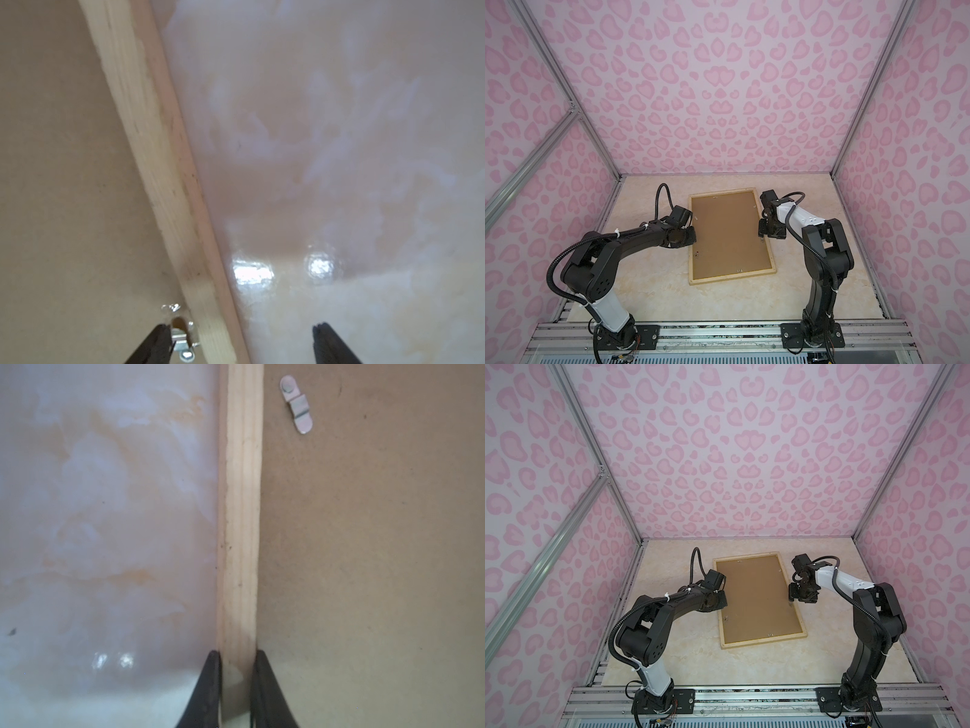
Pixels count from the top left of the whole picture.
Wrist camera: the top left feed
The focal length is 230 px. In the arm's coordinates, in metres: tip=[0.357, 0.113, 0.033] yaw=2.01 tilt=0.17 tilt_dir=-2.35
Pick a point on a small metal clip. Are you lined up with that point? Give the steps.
Small metal clip: pixel (184, 347)
Where the gripper would land: (240, 297)
Offset right in the picture ≈ -0.030 m
Offset up in the picture ≈ -0.029 m
Picture right, in the arm's axes = (cos(yaw), sin(yaw)) = (cos(2.01), sin(2.01)) = (-0.425, 0.905)
Picture up, in the arm's axes = (-sin(yaw), cos(yaw)) = (-0.905, -0.425)
Move = offset right × picture right + offset up × picture up = -0.030 × (-0.425, 0.905) + (-0.029) × (-0.905, -0.425) = (0.039, -0.015) m
Target = tip + move = (0.357, 0.113) + (0.039, -0.015) = (0.396, 0.098) m
Distance to move = √(0.039² + (-0.015)²) = 0.042 m
Lined up (within 0.02 m)? 0.042 ≥ 0.02, so no
